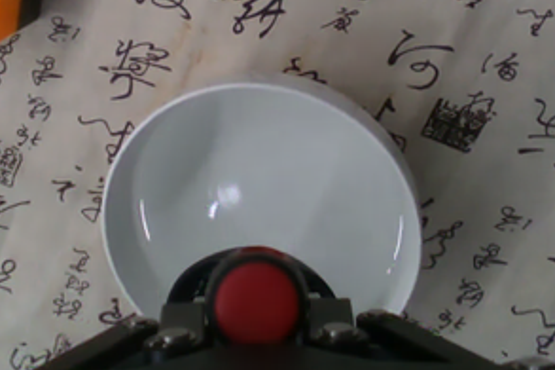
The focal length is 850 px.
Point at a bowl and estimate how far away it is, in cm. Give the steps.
Location: (266, 190)
Opposite edges: (102, 197), (413, 193)
Size in pixels = √((413 - 102)² + (197 - 193)²) = 311 px
Physical size ≈ 17.7 cm
Distance from the camera = focal length · physical size / size in pixels = 850 · 17.7 / 311 = 48.4 cm
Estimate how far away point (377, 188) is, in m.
0.500
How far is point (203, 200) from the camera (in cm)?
53.9
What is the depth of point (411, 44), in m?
0.507
